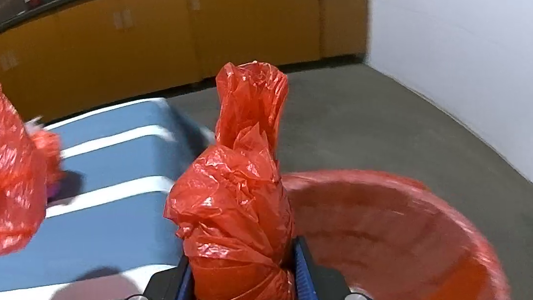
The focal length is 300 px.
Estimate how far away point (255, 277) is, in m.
0.093
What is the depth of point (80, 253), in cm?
25.1
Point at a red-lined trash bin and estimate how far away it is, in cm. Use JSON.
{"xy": [434, 243], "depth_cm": 26.4}
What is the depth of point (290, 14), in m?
1.603
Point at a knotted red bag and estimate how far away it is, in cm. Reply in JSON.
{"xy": [238, 224], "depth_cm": 9.7}
